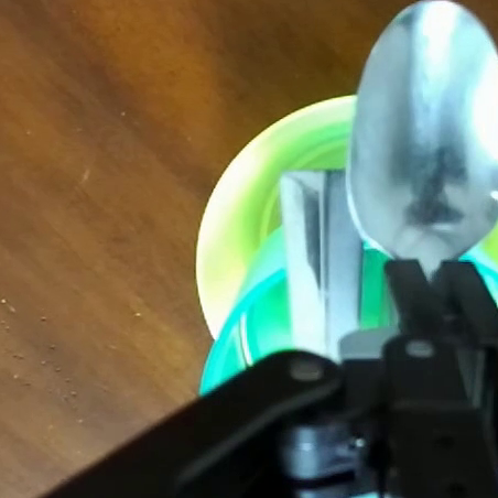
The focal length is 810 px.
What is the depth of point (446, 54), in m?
0.159
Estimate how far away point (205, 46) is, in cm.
31.2
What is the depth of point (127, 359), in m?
0.342
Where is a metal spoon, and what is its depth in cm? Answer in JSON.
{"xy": [431, 133], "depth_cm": 16.2}
